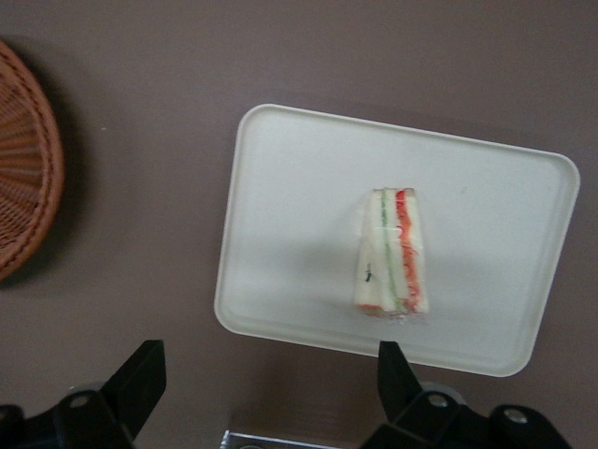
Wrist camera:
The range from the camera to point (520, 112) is 39.5 cm.
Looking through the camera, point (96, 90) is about 40.3 cm away.
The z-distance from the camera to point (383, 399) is 13.7 cm.
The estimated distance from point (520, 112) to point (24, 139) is 55.0 cm.
